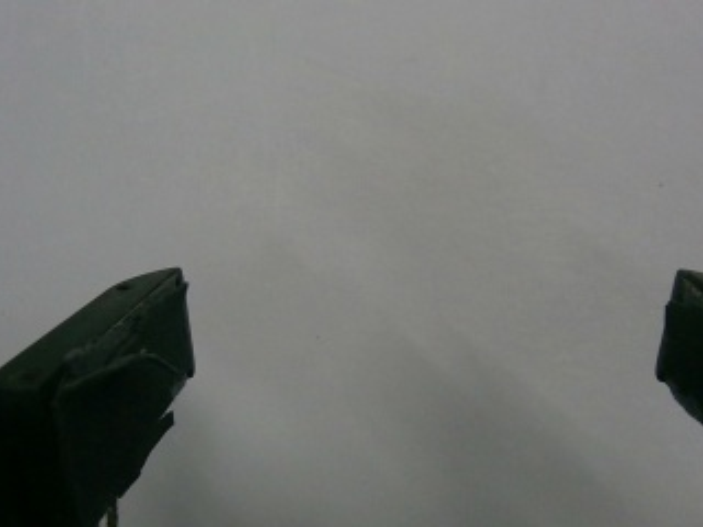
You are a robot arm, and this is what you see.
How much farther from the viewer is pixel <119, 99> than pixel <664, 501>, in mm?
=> 68 mm.
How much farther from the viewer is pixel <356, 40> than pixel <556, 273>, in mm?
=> 48 mm.
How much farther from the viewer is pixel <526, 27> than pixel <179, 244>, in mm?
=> 31 mm.
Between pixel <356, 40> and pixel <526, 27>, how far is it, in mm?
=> 72 mm.
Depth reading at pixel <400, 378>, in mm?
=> 143 mm.
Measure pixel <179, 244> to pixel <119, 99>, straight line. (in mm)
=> 73 mm.
